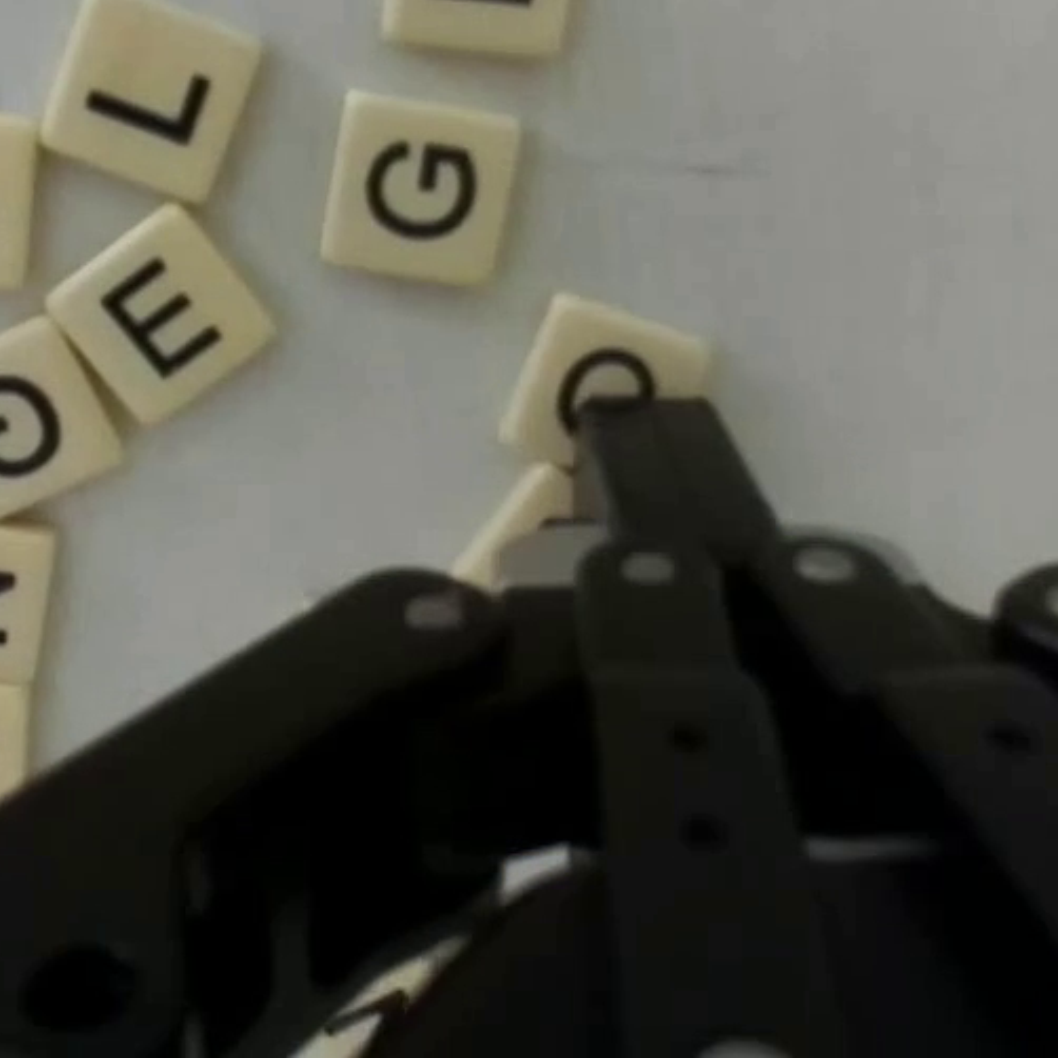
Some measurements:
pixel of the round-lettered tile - (584, 361)
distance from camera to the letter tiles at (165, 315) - 16.8 cm.
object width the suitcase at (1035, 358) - No suitcase visible.
